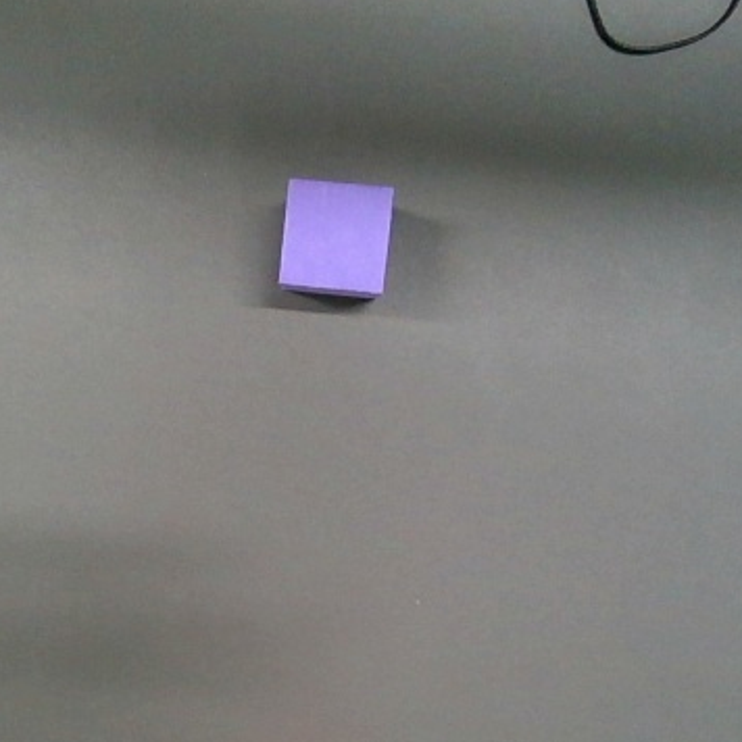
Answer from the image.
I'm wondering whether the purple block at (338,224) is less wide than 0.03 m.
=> No.
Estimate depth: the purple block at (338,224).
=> Maybe 0.464 m.
